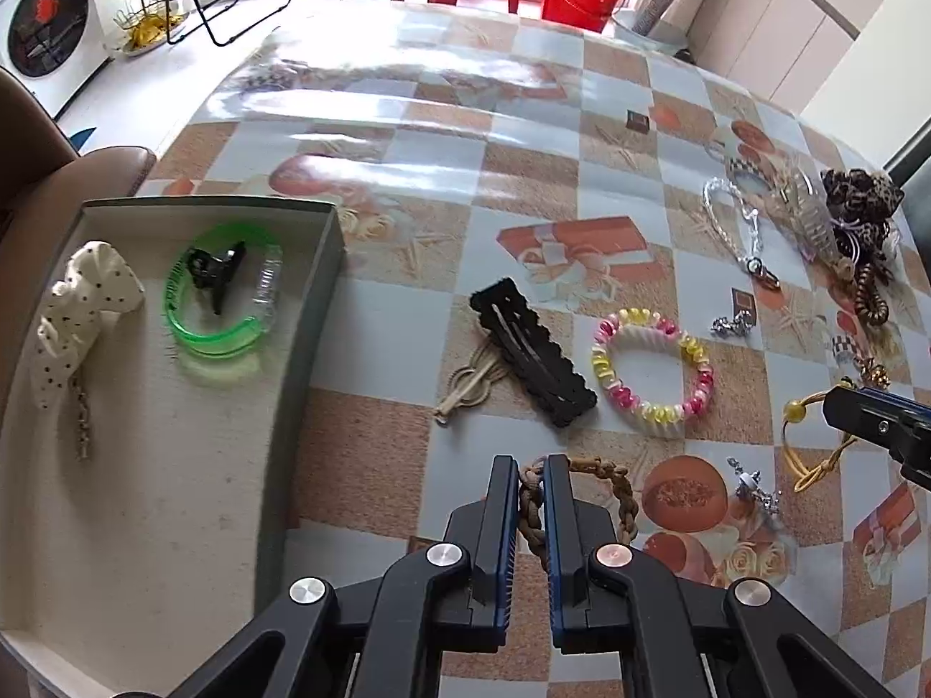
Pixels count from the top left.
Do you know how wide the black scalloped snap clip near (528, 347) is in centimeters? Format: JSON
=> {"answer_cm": 2.6}
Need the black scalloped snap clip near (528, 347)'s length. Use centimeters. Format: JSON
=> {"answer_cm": 7.8}
